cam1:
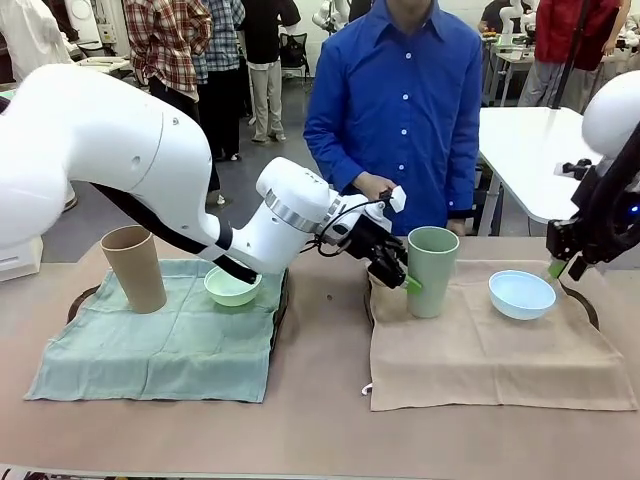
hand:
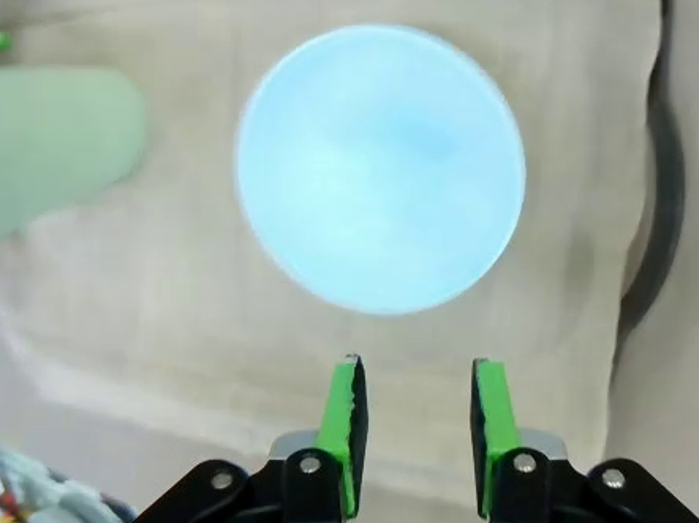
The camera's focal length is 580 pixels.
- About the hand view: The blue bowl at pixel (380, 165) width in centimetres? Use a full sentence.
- To grasp the blue bowl at pixel (380, 165), the gripper must open about 11.5 cm.
